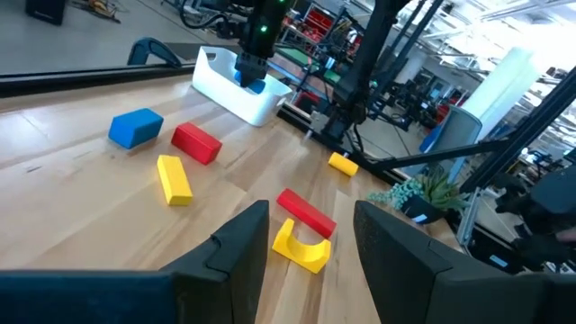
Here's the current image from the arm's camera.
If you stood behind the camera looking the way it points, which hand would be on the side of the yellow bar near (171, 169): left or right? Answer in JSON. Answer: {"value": "left"}
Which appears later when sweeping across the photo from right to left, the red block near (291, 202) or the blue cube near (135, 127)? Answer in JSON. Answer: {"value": "the blue cube"}
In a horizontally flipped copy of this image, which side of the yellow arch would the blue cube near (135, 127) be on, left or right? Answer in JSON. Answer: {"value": "right"}
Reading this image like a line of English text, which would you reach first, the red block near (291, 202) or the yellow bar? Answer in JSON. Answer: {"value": "the yellow bar"}
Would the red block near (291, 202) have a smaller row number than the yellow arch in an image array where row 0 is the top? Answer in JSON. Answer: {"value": "yes"}
